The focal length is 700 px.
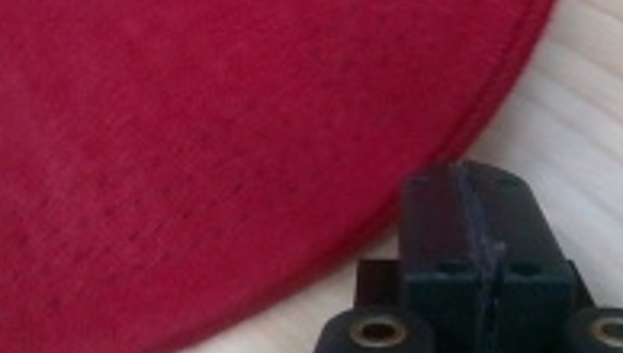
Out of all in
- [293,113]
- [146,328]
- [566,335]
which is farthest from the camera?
[293,113]

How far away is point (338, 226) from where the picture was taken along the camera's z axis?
0.10 meters

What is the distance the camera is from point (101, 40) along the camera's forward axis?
0.477ft

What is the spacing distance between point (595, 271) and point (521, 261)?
0.04 m

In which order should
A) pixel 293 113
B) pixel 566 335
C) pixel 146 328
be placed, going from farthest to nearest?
pixel 293 113 → pixel 146 328 → pixel 566 335

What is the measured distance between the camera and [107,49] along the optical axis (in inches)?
5.63

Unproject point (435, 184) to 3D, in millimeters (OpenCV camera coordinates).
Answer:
(17, 1, 92)

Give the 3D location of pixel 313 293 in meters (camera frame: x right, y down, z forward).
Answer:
(0.001, 0.017, 0.100)

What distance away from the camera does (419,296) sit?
0.07 meters

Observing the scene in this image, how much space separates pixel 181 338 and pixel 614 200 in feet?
0.24

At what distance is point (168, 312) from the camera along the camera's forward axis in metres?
0.10

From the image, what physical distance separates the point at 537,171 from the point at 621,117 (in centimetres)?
1.9

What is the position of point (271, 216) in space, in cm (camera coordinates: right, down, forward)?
(-0.6, 0.6, 10.8)

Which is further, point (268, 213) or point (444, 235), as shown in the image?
point (268, 213)

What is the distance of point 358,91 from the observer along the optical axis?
0.394 feet

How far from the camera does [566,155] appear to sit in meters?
0.12

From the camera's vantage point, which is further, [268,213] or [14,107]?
[14,107]

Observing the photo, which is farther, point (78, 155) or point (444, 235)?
point (78, 155)

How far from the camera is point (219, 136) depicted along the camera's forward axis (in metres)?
0.12

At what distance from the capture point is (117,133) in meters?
0.13

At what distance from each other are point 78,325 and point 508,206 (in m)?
0.06
